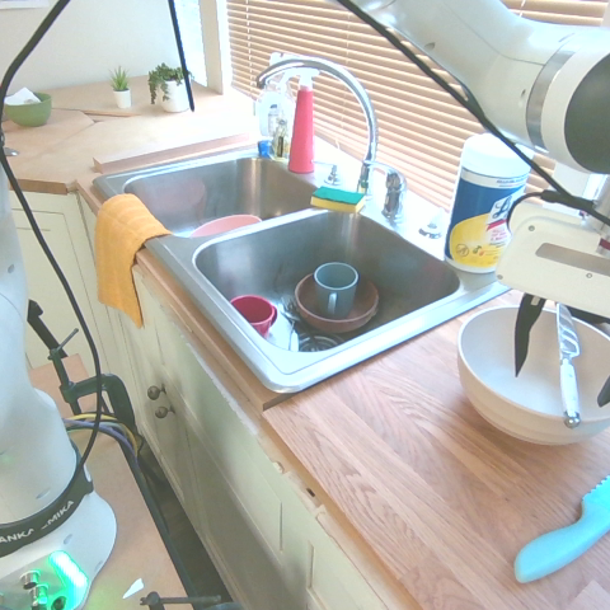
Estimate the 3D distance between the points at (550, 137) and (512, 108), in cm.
5.3
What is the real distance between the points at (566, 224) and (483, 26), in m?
0.180
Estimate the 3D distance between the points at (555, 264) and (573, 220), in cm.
4.2
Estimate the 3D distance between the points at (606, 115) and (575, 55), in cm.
5.0
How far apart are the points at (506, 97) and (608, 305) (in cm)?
20.7
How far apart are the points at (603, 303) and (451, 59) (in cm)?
25.3
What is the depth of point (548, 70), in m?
0.352
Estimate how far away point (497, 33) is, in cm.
40.2
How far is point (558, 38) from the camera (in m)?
0.364
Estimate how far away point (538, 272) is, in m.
0.464
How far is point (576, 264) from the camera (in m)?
0.446
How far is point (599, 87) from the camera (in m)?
0.317
